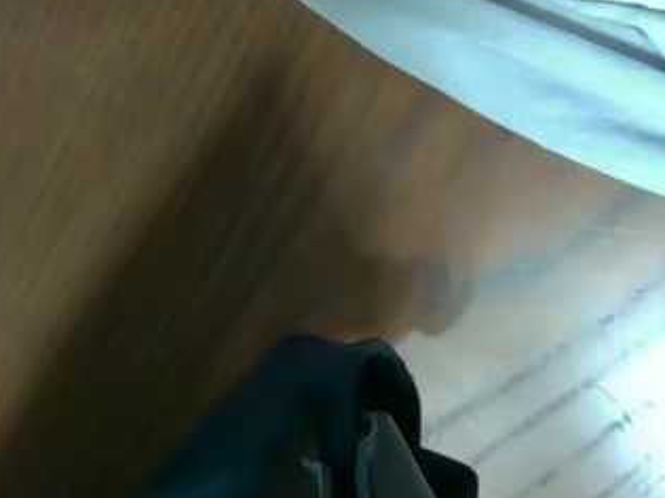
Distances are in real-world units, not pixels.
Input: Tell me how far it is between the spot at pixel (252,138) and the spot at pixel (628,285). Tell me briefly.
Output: My estimate is 11.7 cm.
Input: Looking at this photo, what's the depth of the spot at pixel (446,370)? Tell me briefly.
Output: The spot at pixel (446,370) sits about 21.4 cm away.
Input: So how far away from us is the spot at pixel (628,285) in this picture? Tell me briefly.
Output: That's 19.5 cm.
